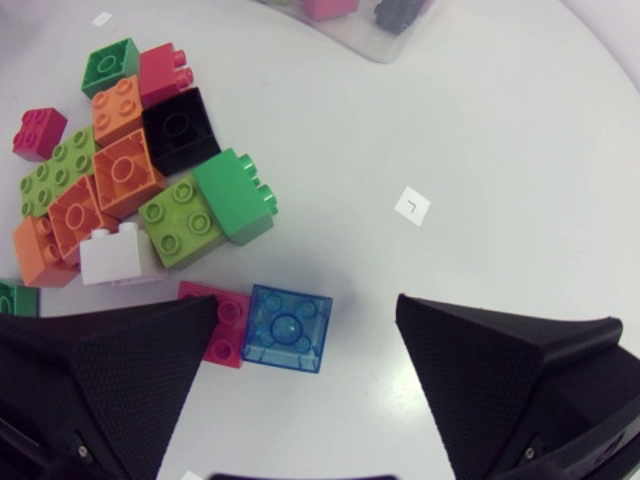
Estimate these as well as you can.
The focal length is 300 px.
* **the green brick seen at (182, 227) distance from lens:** 120 mm.
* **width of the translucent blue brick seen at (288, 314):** 28 mm.
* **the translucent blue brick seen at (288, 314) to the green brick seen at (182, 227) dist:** 58 mm.
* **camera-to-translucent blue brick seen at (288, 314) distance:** 106 mm.
